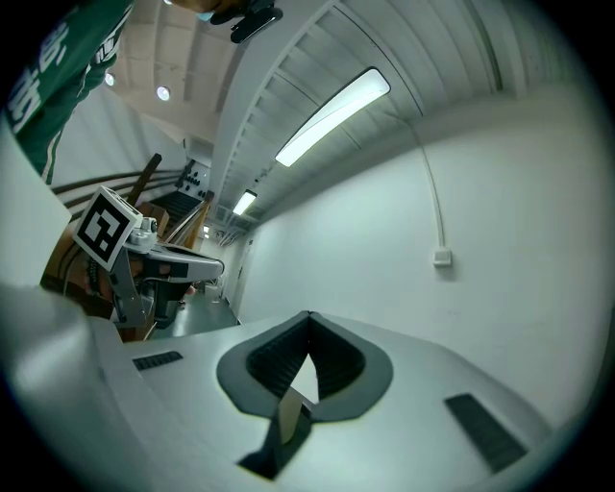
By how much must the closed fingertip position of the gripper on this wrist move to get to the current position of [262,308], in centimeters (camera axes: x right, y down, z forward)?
(-60.5, 85.0, 178.3)

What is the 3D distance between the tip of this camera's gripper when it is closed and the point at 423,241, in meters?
0.838

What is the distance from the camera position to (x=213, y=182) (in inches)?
88.54

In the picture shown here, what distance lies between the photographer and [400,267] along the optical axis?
0.719 metres

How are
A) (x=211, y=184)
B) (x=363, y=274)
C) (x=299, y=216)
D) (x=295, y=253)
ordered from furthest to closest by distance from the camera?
1. (x=211, y=184)
2. (x=299, y=216)
3. (x=295, y=253)
4. (x=363, y=274)

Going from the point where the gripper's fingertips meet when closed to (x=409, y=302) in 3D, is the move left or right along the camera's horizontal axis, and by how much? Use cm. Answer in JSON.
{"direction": "right", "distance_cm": 52.5}

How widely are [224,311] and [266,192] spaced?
299.4 cm

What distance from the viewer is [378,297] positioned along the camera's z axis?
763 millimetres

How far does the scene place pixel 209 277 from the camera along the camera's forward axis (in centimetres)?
16.3

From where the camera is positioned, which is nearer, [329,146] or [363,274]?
[363,274]

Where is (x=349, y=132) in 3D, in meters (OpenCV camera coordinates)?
(0.430, -1.134, 1.232)

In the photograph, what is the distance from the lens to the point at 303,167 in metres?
1.883

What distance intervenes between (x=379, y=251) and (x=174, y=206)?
5.134 meters

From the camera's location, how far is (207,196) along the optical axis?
2.507m

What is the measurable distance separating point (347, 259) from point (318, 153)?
1.340 meters

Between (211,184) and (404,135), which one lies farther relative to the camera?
(211,184)

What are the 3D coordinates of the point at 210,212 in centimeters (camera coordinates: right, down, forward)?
(-275.8, -90.4, 371.7)

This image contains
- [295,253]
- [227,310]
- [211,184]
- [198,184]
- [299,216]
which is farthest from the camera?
[198,184]

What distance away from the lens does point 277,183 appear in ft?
7.670

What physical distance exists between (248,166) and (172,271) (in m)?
2.440

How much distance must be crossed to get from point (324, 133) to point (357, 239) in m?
0.897

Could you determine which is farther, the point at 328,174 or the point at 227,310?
the point at 227,310

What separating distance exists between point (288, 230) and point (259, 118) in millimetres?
1428

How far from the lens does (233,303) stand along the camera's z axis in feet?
10.902

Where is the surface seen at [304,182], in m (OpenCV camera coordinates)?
(-0.041, -0.975, 2.184)

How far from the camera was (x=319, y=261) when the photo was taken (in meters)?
1.292

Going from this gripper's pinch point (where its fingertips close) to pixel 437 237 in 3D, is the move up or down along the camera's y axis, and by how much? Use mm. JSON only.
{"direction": "up", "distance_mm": 86}
